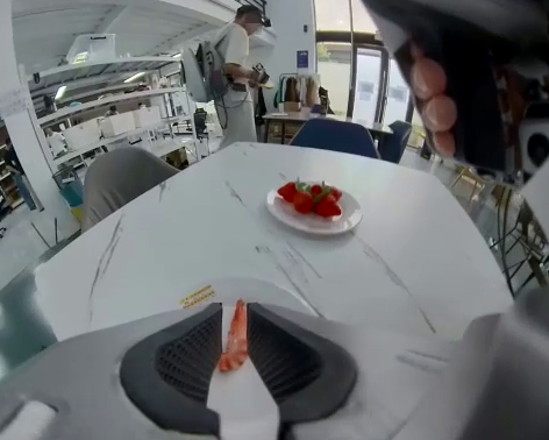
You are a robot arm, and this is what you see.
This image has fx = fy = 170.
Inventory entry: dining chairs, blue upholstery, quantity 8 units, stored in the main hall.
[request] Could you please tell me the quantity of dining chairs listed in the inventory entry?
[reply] 8 units
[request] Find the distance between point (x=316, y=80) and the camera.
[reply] approx. 143.3 inches
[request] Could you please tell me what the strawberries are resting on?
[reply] A white plate on the table
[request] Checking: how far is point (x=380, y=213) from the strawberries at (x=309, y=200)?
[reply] approx. 5.4 inches
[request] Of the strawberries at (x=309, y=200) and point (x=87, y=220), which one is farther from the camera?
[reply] point (x=87, y=220)
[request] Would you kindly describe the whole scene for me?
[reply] A gripper reaches over a white, marble-patterned table in a bright, workshop-like room. Food is set out on the table, and chairs stand around it. In the background, a person in a cap and light shirt stands near shelves and large glass doors.
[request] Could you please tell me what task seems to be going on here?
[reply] Handling food with a gripper
